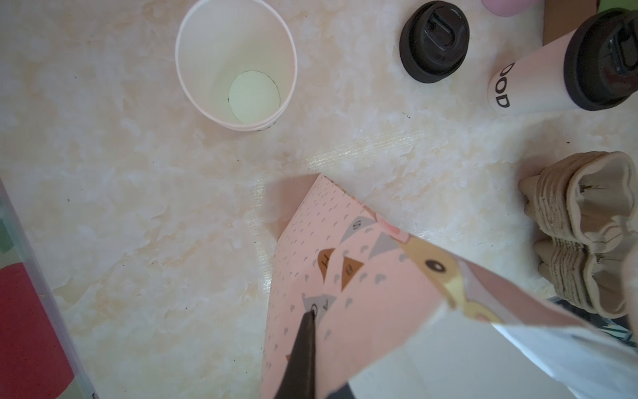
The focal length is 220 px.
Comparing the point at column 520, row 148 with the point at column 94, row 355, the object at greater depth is the point at column 520, row 148.
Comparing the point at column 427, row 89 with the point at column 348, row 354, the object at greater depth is the point at column 427, row 89.
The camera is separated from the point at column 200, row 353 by 0.325m.
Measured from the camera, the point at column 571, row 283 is 0.319m away.
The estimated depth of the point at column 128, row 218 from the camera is 0.286m.
